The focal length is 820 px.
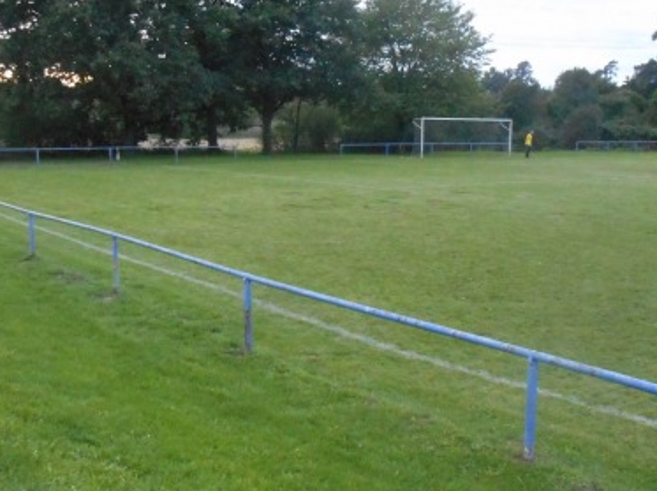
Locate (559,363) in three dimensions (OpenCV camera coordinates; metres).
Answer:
(1.47, 0.75, 5.20)

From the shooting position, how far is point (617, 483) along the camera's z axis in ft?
17.5

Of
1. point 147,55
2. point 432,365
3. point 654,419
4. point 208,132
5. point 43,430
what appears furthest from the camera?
point 208,132

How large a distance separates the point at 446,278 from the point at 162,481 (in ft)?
26.6

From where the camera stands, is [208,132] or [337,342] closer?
[337,342]

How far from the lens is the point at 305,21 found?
1998 inches

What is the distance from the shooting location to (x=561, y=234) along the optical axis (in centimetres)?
1680

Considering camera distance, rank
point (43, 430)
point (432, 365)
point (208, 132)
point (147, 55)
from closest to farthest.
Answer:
point (43, 430) → point (432, 365) → point (147, 55) → point (208, 132)

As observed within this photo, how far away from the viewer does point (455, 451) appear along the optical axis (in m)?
5.80

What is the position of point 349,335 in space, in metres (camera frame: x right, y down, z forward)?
(0.24, 1.02, 9.28)

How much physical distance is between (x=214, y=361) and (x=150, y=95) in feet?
120

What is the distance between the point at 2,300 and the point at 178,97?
35.5 m

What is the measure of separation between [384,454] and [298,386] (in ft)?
5.54

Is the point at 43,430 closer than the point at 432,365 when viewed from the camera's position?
Yes

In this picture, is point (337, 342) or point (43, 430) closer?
point (43, 430)

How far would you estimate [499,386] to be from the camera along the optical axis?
7.51 metres

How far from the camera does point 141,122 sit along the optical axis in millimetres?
48397

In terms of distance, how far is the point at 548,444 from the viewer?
6019 mm

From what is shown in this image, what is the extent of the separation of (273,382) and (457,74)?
5519cm

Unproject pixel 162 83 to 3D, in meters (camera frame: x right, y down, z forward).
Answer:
(-8.51, -8.32, 43.01)

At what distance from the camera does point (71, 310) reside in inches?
389

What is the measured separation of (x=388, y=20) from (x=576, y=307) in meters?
51.5

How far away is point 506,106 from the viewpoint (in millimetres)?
76141
